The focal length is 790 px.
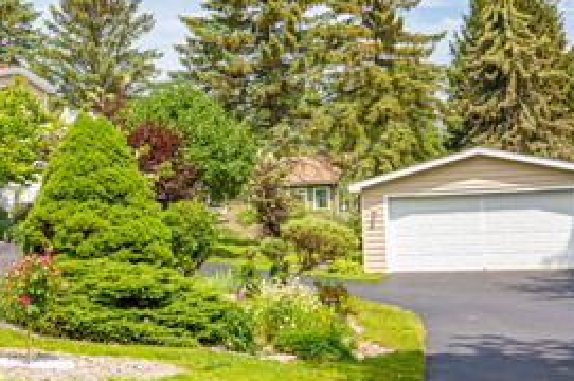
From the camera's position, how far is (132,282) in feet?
35.0

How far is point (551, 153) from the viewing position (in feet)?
128

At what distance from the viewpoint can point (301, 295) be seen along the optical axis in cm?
1280

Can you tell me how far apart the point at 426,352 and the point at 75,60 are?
39302 mm

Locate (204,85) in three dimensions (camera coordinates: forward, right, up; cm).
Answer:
(4363, -466, 582)

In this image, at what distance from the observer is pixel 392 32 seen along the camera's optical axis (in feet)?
127

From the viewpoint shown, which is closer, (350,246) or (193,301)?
(193,301)

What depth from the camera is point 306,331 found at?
11.5 metres

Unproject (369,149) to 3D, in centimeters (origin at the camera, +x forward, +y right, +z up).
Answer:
(3780, 366, 192)

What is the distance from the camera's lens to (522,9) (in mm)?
41836

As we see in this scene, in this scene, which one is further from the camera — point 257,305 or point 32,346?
point 257,305

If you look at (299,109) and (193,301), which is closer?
(193,301)

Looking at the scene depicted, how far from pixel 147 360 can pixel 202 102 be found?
73.2 feet

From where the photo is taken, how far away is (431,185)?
81.8 feet

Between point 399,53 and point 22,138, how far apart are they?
22.0 meters

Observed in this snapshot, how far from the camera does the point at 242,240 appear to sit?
1270 inches

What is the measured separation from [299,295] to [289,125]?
30056 mm

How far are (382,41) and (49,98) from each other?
16.0 m

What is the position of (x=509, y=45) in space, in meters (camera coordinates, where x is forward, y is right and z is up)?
(38.89, 10.05, 6.73)

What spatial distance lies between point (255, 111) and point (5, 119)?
23240mm

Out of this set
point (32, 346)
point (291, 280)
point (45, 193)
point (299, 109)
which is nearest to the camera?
point (32, 346)

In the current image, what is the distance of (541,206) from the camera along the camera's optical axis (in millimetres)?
24705

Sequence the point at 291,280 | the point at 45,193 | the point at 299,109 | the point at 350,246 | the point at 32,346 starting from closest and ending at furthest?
1. the point at 32,346
2. the point at 45,193
3. the point at 291,280
4. the point at 350,246
5. the point at 299,109
